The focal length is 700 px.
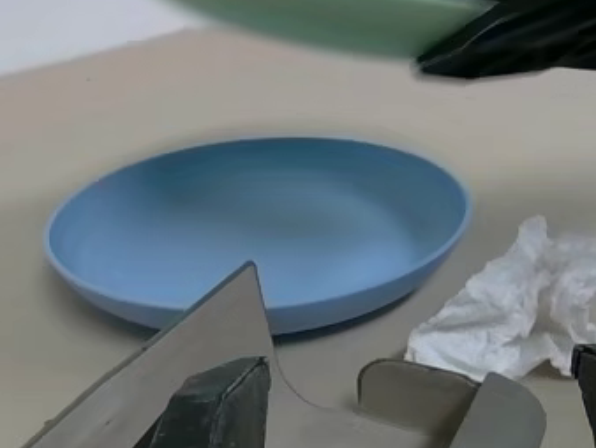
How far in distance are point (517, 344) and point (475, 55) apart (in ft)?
0.313

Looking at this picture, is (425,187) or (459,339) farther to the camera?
(425,187)

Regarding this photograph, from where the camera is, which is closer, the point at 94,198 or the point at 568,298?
the point at 568,298

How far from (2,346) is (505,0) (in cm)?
20.5

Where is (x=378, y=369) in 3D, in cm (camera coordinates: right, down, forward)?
(2.3, 4.2, 19.8)

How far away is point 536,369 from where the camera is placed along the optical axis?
0.223 meters

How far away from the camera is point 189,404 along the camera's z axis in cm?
7.8

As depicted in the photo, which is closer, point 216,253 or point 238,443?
point 238,443

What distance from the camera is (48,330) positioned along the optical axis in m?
0.260

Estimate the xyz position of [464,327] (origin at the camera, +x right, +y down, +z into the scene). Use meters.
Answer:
(0.057, 0.035, 0.233)

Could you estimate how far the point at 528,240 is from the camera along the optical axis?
0.242 metres

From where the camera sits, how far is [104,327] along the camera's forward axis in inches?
10.21

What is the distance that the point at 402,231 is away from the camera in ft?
1.029

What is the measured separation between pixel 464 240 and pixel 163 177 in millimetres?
155

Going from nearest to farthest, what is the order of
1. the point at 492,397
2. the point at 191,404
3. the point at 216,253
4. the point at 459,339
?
the point at 191,404
the point at 492,397
the point at 459,339
the point at 216,253

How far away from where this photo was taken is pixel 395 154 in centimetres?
36.1

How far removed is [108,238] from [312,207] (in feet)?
0.312

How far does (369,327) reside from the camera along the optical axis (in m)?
0.249

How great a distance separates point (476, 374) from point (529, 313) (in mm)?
32

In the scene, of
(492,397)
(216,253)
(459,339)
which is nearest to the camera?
(492,397)

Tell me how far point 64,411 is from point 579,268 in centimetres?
16.3

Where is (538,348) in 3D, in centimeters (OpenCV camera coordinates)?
(8.1, 4.2, 22.8)

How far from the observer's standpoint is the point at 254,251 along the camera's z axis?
0.993ft
